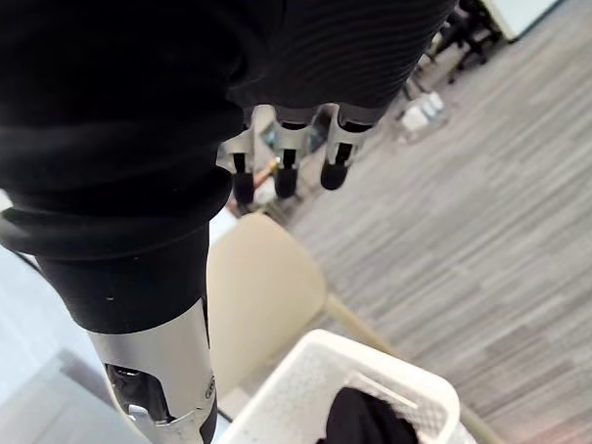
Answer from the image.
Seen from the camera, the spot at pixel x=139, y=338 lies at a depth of 6.4 centimetres.
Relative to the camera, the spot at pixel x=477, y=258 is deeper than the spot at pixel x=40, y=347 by 52.9 centimetres.
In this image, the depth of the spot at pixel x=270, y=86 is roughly 7.7 centimetres.
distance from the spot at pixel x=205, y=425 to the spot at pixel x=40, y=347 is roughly 78.1 centimetres
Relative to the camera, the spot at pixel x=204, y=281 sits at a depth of 7.5 centimetres.
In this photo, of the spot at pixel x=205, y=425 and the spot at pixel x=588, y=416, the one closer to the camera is the spot at pixel x=205, y=425.
